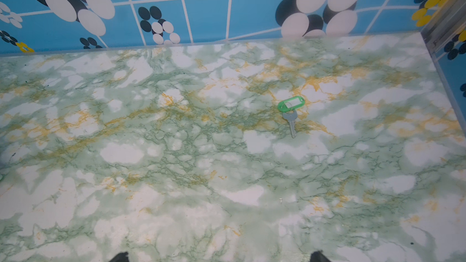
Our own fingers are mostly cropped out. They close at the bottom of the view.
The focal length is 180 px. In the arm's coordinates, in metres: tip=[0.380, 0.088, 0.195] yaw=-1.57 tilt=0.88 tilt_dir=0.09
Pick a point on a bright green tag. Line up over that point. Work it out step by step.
Bright green tag: pixel (291, 105)
Where the gripper would land: (229, 249)
Gap right in the picture ≈ 0.114 m
Gap up in the picture ≈ 0.214 m
Picture right, in the arm's axes = (cos(yaw), sin(yaw)) = (cos(-1.57), sin(-1.57)) = (0.001, -1.000)
Picture up, in the arm's axes = (-sin(yaw), cos(yaw)) = (1.000, 0.001)
Move = gap right × picture right + gap up × picture up = 0.114 × (0.001, -1.000) + 0.214 × (1.000, 0.001) = (0.214, -0.114) m
Target = tip + move = (0.380, 0.088) + (0.214, -0.114) = (0.594, -0.026) m
Length of the move = √(0.214² + (-0.114)²) = 0.242 m
Lined up before moving (within 0.02 m)? 0.242 ≥ 0.02, so no
